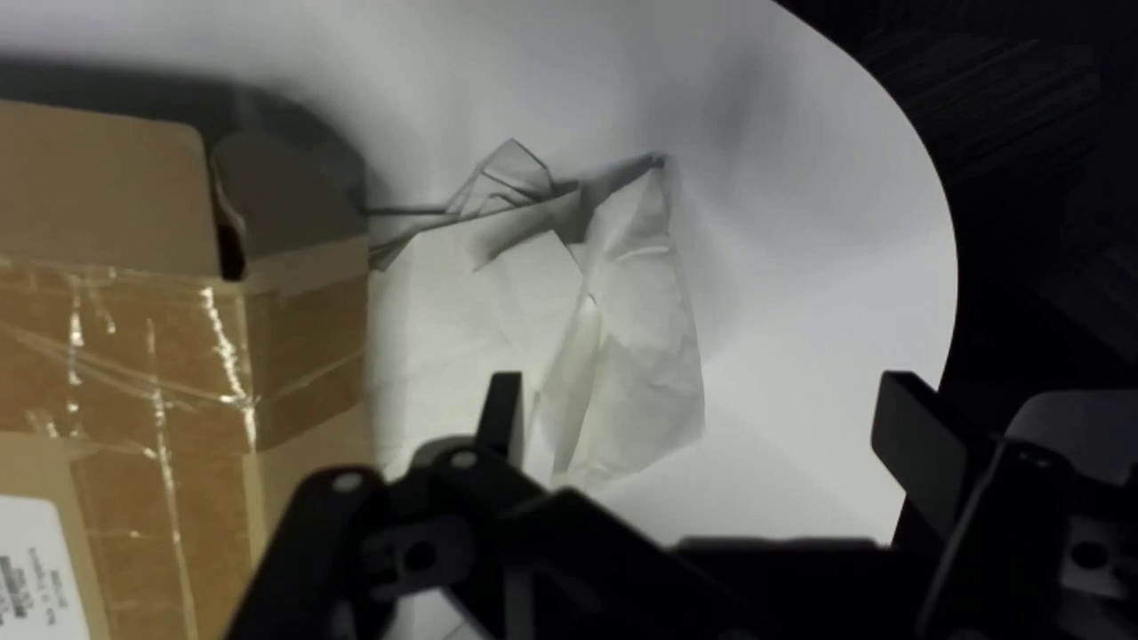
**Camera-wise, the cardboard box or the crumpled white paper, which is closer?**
From the camera's viewpoint, the closer of the cardboard box and the crumpled white paper is the cardboard box.

